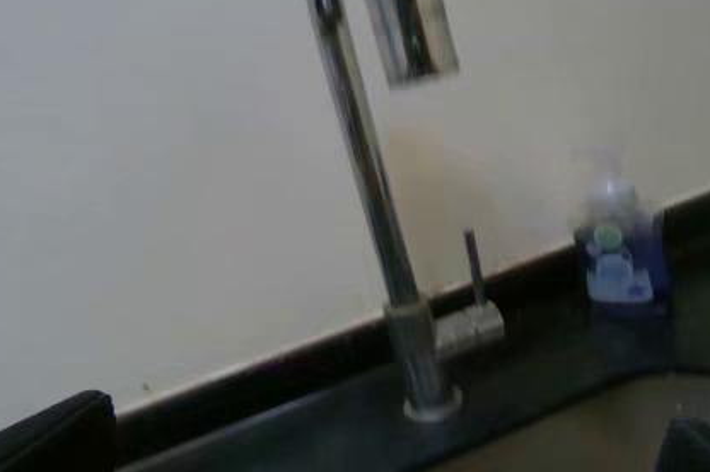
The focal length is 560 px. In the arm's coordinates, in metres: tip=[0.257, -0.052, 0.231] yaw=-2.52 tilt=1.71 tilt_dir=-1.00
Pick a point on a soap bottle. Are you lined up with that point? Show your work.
Soap bottle: pixel (618, 236)
Where the gripper would land, going straight down: below the image
Error right in the image ≈ 0.152 m
Error up in the image ≈ 0.383 m
Image right, in the arm's axes = (cos(yaw), sin(yaw)) = (cos(-2.52), sin(-2.52)) = (-0.813, -0.582)
Image up, in the arm's axes = (-sin(yaw), cos(yaw)) = (0.582, -0.813)
Move = error right · image right + error up · image up = 0.152 · (-0.813, -0.582) + 0.383 · (0.582, -0.813) = (0.099, -0.400) m
Target = tip + move = (0.257, -0.052) + (0.099, -0.400) = (0.356, -0.452) m
Distance to move = √(0.099² + (-0.400)²) = 0.412 m
Lined up (within 0.02 m)? 0.412 ≥ 0.02, so no
